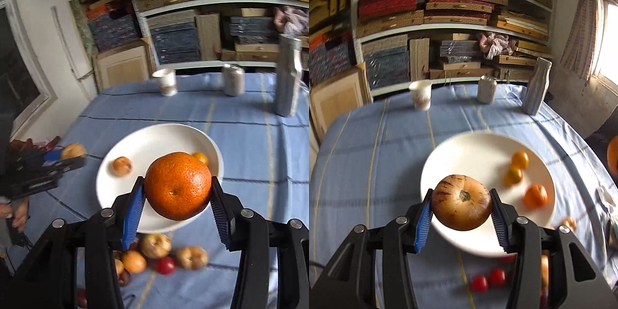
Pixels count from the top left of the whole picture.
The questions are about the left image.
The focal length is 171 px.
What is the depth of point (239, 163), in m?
0.329
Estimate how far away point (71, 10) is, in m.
1.033
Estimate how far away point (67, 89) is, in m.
1.286
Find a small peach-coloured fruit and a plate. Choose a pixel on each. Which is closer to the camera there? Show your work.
Small peach-coloured fruit: pixel (122, 166), depth ≈ 33.8 cm
Plate: pixel (160, 140), depth ≈ 40.7 cm
Comparison: 33.8 < 40.7
Answer: small peach-coloured fruit
